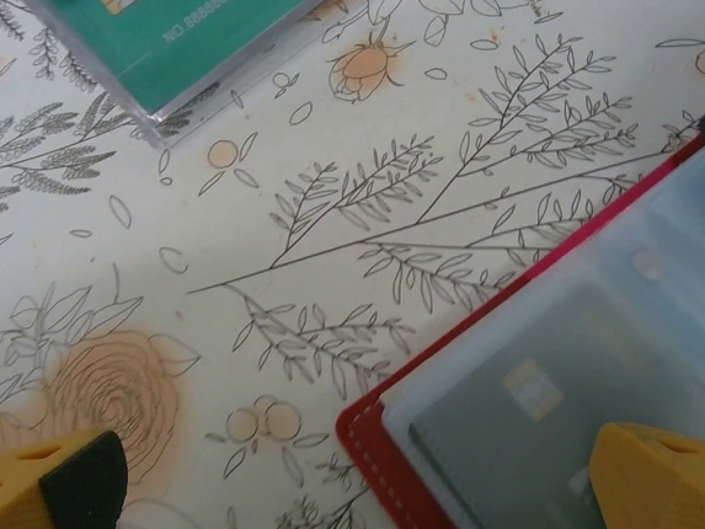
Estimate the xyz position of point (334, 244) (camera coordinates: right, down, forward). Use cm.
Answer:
(-0.5, -0.5, 12.9)

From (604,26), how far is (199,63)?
0.112 m

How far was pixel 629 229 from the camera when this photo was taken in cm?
11.3

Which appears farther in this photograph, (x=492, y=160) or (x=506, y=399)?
(x=492, y=160)

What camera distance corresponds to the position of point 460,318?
0.387 feet

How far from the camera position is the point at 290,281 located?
12.8cm

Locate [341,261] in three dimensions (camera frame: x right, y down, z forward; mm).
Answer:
(-3, -1, 127)

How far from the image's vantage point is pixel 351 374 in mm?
119

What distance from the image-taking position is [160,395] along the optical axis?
0.126 m

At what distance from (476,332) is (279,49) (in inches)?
4.01

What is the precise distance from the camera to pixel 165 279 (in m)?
0.134

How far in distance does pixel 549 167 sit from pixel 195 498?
121mm

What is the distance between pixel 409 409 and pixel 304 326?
3.5 cm

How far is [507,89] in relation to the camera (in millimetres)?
132

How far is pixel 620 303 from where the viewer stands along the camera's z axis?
106 mm

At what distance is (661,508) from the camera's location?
0.074 meters

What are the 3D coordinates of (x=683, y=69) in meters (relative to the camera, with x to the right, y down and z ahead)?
(0.085, -0.050, 0.125)

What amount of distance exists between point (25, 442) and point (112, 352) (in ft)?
0.110

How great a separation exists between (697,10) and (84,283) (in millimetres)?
184

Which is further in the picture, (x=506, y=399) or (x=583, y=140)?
(x=583, y=140)

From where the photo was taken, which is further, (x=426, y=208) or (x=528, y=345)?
(x=426, y=208)
